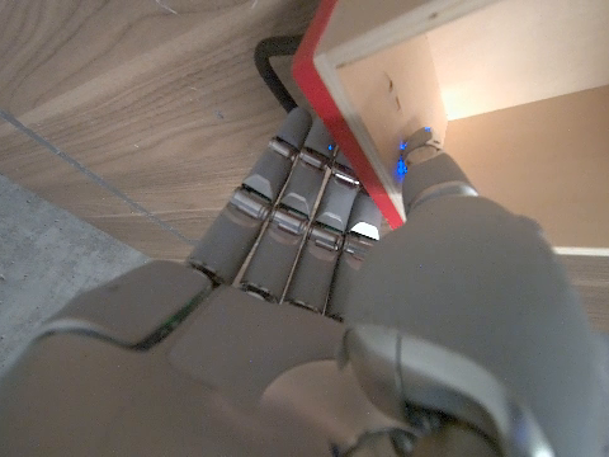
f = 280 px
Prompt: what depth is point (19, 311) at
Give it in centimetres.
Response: roughly 50.9 cm

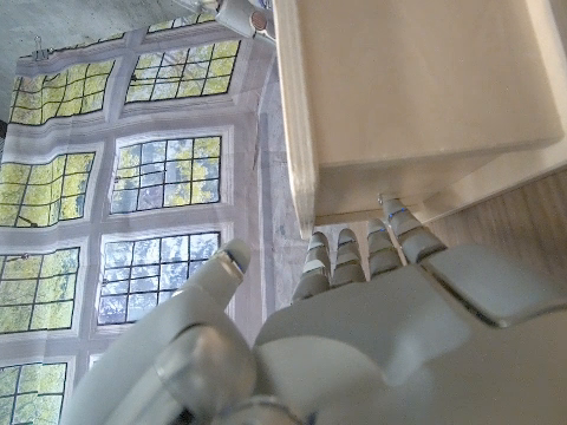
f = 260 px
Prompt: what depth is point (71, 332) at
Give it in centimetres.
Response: roughly 61.9 cm

